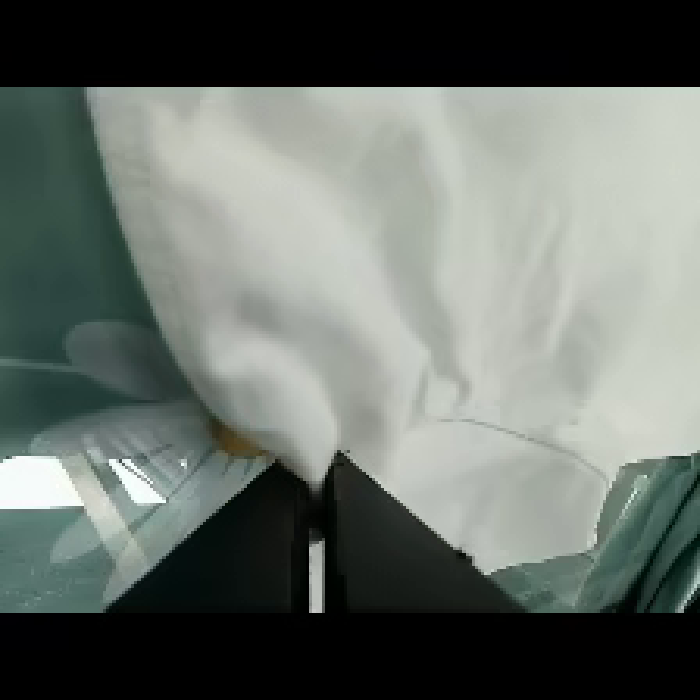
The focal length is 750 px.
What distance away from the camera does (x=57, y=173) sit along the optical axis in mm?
120

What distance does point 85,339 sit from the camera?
137 mm

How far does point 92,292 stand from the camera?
0.134m

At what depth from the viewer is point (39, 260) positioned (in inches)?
4.92

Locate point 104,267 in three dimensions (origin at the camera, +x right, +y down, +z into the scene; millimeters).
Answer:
(-39, -17, 133)

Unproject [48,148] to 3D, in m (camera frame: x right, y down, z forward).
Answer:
(-0.044, -0.034, 0.118)

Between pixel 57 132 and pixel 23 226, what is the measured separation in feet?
0.052

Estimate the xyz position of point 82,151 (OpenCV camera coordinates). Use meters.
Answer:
(-0.039, -0.034, 0.121)

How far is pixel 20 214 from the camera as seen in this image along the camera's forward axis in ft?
0.392

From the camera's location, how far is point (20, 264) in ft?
0.405

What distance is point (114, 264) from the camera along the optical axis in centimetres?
13.4

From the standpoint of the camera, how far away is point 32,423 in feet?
0.454

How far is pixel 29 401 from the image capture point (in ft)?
0.446
